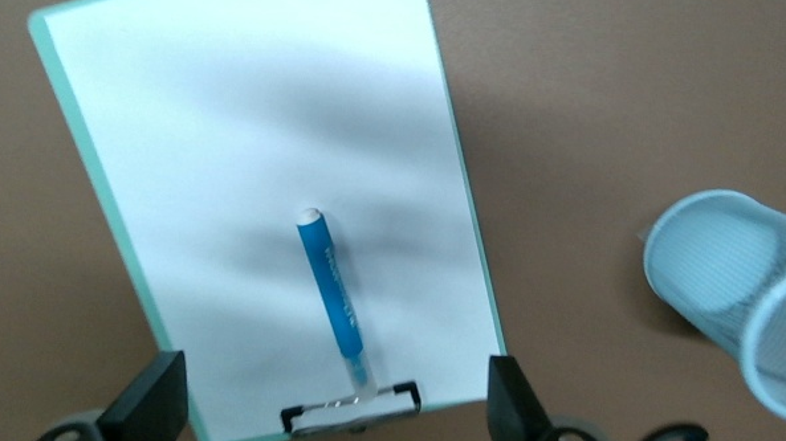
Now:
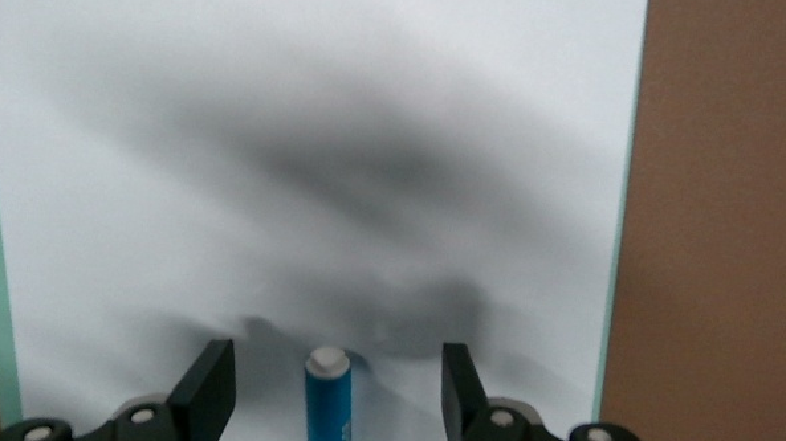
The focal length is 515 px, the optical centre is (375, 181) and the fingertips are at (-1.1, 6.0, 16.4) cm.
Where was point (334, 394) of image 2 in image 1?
[314, 231]
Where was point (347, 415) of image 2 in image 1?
[328, 243]
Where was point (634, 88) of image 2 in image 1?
[430, 21]
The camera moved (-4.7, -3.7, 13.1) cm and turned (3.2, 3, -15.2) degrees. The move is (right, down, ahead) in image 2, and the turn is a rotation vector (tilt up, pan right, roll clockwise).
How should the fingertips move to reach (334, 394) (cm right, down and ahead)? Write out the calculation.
Match in image 1: (314, 231)
Lens distortion: small
Corrected for the turn = (314, 231) rotated by (-3.2, -3, 15.2) degrees = (271, 239)
Shift in y = 239 - 394 = -155 px
Pixels from centre = 239 - 181 = 58 px
Depth = (focal length * move down - pixels from centre * move ahead) / shift = (515 * (-3.7) - 58 * 13.1) / (-155) = (-1905.5 - 759.8) / (-155) = -2665.3 / (-155) = 17.2 cm
Right of the camera = (x - centre x) * depth / focal length = (334 - 375) * 17.2 / 515 = -1.4 cm
Down from the camera = (y - centre y) * depth / focal length = (394 - 181) * 17.2 / 515 = 7.1 cm
From the fingertips = (right, down, depth) - fingertips = (-1.4, 7.1, 17.2) - (-1.1, 6.0, 16.4) = (-0.3, 1.1, 0.8) cm
Between the fingers? maybe
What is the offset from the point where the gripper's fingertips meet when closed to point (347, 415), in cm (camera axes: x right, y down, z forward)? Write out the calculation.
Match in image 1: (328, 243)
Lens distortion: small
Corrected for the turn = (328, 243) rotated by (-3.2, -3, 15.2) degrees = (282, 254)
Shift in y = 254 - 415 = -161 px
Pixels from centre = 254 - 181 = 73 px
Depth = (focal length * move down - pixels from centre * move ahead) / shift = (515 * (-3.7) - 73 * 13.1) / (-161) = (-1905.5 - 956.3) / (-161) = -2861.8 / (-161) = 17.8 cm
Right of the camera = (x - centre x) * depth / focal length = (347 - 375) * 17.8 / 515 = -1.0 cm
Down from the camera = (y - centre y) * depth / focal length = (415 - 181) * 17.8 / 515 = 8.1 cm
From the fingertips = (right, down, depth) - fingertips = (-1.0, 8.1, 17.8) - (-1.1, 6.0, 16.4) = (0.1, 2.1, 1.4) cm
Between the fingers? no
